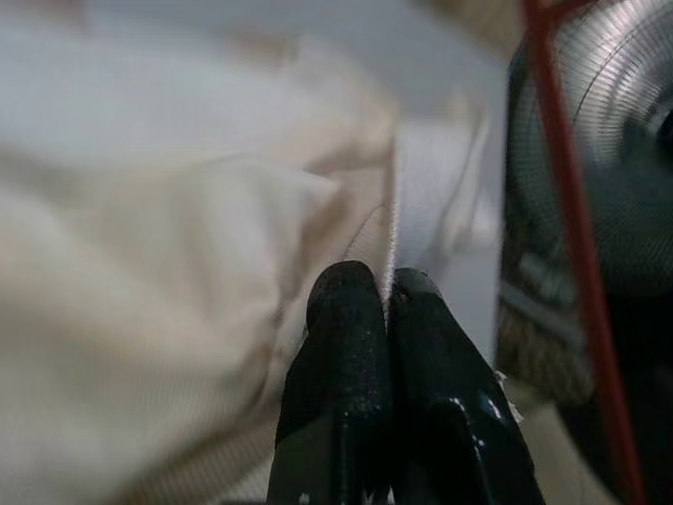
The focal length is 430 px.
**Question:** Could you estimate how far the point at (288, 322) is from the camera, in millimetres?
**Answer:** 87 millimetres

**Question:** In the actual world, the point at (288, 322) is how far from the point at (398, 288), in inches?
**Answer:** 0.9 inches

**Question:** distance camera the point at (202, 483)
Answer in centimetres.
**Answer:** 7.2 centimetres

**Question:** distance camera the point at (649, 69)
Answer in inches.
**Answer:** 22.5 inches

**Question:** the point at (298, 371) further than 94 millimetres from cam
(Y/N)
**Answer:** N

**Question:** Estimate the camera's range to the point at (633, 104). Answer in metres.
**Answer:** 0.591 metres

